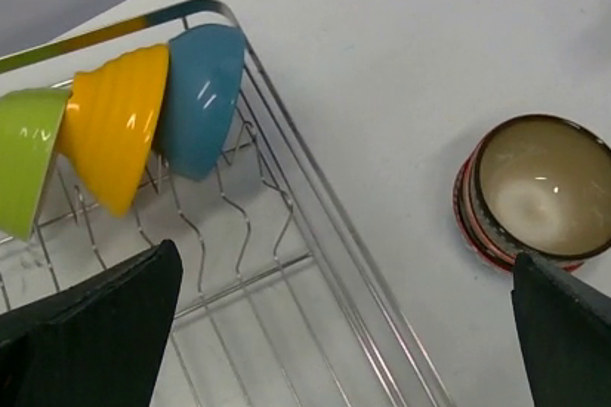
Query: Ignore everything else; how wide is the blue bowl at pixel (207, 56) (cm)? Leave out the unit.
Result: 4.6
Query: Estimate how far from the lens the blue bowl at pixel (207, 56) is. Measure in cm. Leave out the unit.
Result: 38.1
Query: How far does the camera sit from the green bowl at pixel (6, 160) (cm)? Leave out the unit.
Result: 34.6
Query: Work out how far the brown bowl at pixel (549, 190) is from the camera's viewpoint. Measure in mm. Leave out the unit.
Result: 450
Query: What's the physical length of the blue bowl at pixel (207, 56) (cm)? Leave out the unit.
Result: 10.5
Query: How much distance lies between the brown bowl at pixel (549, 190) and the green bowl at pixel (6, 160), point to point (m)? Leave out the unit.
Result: 0.374
